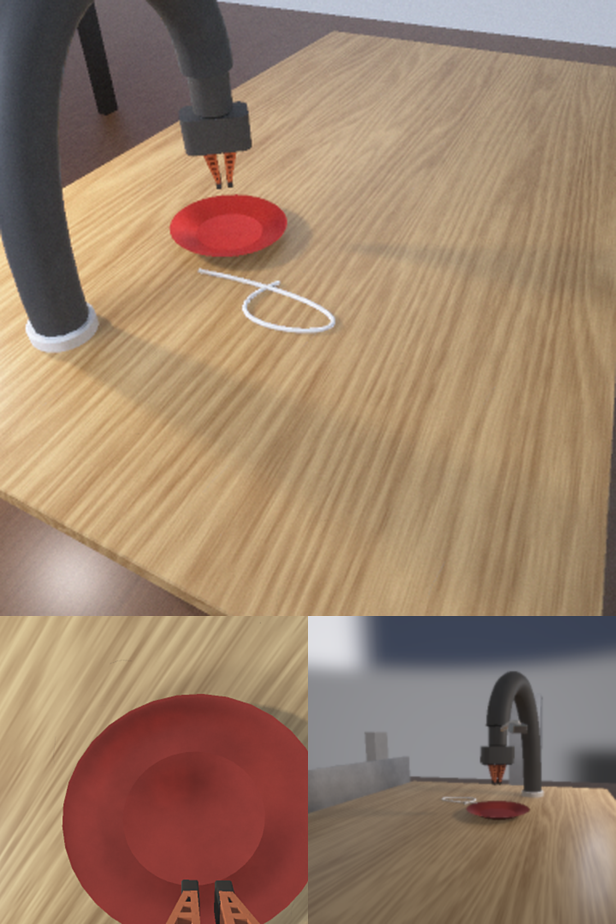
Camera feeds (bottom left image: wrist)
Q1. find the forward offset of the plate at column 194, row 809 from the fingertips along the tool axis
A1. 3.6 inches.

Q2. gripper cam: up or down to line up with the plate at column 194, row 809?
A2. Up.

